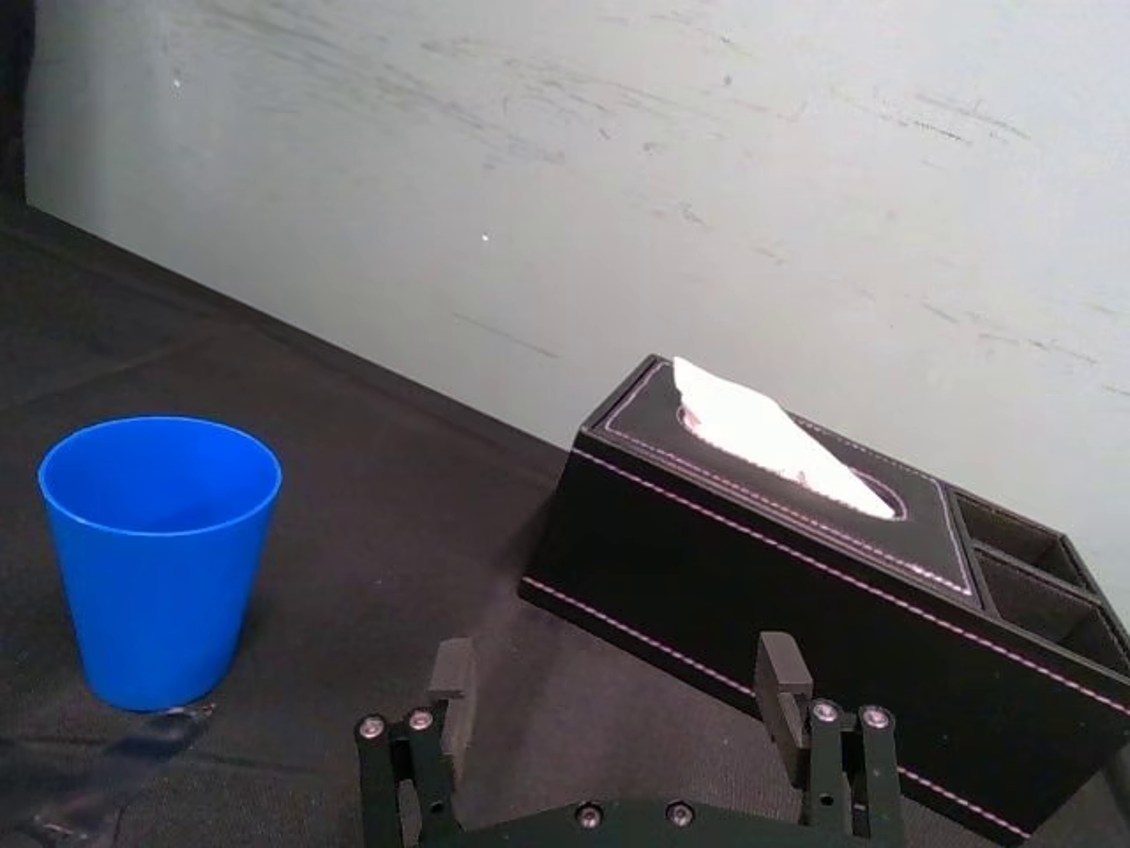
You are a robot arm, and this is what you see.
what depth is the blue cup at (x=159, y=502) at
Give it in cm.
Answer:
24.1 cm.
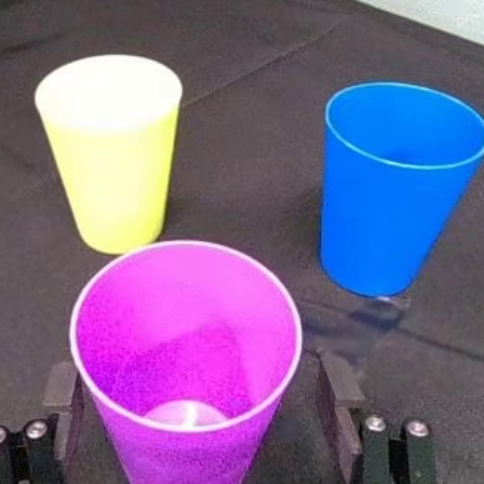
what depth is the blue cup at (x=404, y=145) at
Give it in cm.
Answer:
27.0 cm.
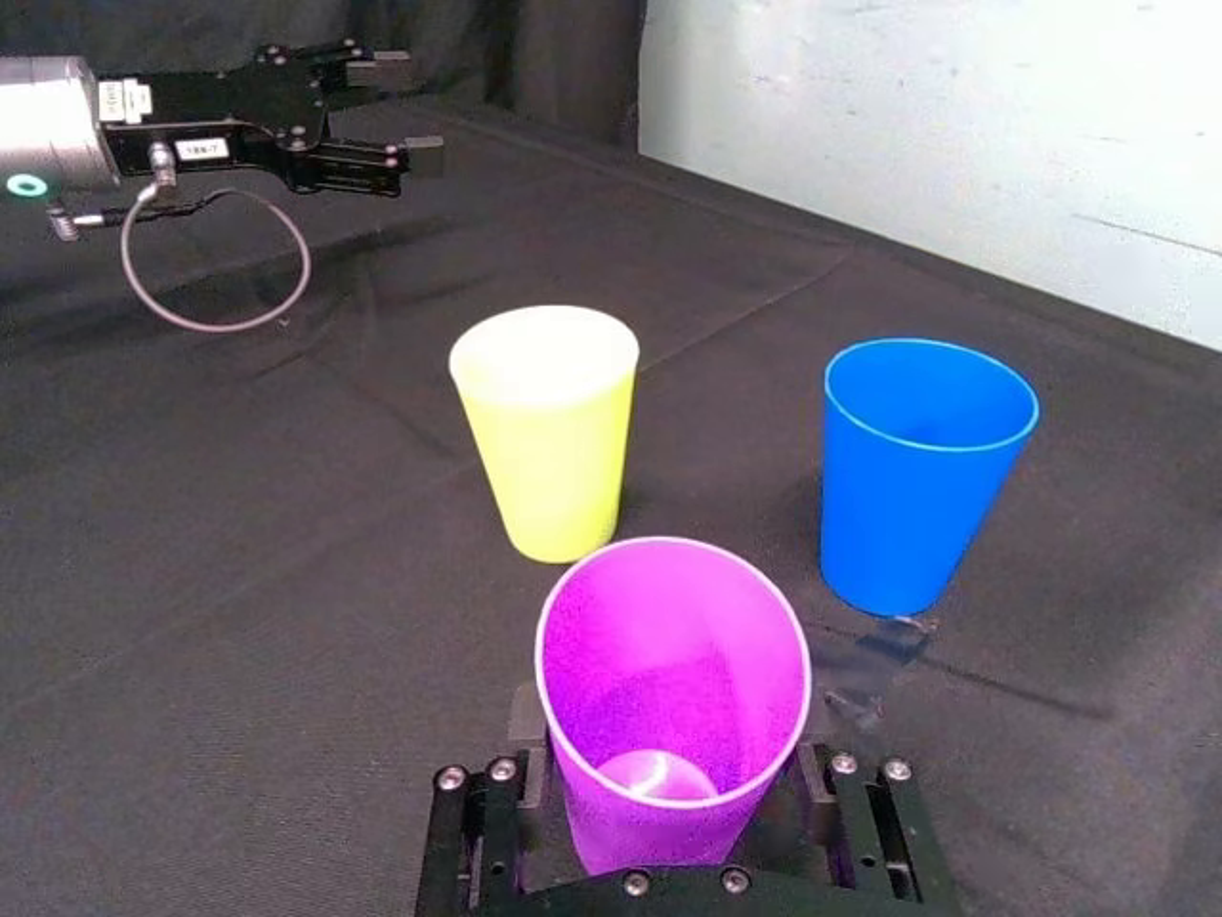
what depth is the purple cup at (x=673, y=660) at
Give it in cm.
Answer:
18.9 cm.
